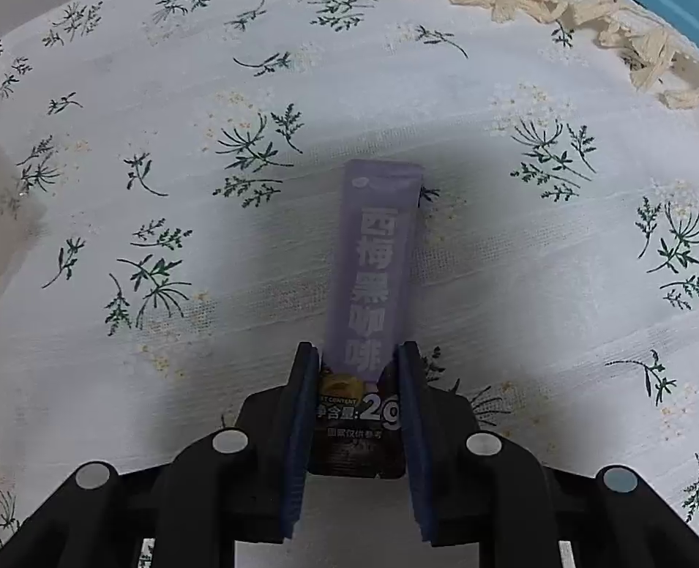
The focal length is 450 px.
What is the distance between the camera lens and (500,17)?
0.182 meters

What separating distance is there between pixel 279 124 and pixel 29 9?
0.808 feet

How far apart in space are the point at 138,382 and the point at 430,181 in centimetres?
12.3

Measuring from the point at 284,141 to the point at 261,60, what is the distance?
0.051 m

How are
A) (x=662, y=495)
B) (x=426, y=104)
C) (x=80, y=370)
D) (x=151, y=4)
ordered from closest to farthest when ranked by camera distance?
1. (x=662, y=495)
2. (x=80, y=370)
3. (x=426, y=104)
4. (x=151, y=4)

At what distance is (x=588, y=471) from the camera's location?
11.8 cm

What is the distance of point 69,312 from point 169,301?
46 mm

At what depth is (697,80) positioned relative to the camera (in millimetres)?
149

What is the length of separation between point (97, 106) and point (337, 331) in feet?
0.546

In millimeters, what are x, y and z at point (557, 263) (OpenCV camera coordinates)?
(70, -6, 141)

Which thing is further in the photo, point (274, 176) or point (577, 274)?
point (274, 176)

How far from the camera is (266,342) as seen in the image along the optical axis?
0.141 m

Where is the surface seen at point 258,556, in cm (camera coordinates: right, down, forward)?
(-2.8, 8.4, 11.9)

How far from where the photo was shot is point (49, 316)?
15.0 cm

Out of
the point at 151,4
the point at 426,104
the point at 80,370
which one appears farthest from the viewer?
the point at 151,4

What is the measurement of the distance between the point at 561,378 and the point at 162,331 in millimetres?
132

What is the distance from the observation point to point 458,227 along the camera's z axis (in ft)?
0.486

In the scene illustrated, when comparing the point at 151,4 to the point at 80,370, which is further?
the point at 151,4

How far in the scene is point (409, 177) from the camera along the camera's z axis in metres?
0.147

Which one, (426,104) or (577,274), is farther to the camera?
(426,104)

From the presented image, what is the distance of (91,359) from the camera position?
5.65 inches

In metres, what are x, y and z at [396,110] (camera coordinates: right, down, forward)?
(0.018, -0.067, 0.167)

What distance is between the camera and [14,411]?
0.138m
